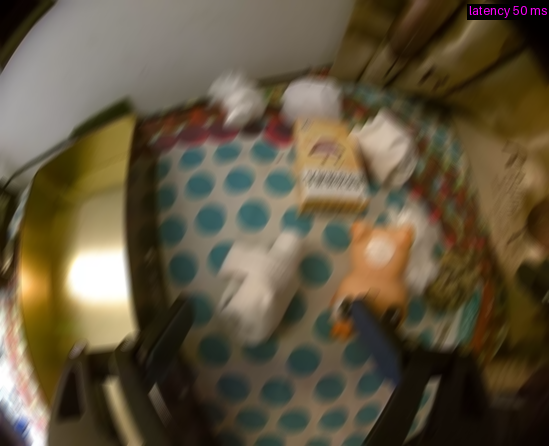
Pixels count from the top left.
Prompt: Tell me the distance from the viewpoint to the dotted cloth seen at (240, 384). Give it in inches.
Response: Approx. 4.9 inches.

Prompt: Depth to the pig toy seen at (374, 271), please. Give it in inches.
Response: Approx. 4.7 inches.

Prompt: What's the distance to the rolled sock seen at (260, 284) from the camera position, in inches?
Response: Approx. 4.4 inches.

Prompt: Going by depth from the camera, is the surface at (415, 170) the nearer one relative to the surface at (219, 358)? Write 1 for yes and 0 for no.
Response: 0

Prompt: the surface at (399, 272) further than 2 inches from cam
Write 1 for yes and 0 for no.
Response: 1

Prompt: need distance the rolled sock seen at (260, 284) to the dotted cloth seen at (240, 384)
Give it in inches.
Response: Approx. 3.3 inches.

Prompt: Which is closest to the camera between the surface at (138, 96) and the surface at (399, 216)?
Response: The surface at (399, 216).

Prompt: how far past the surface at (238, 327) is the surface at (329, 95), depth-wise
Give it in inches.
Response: Approx. 1.3 inches.

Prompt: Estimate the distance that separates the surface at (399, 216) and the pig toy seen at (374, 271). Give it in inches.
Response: Approx. 2.3 inches.

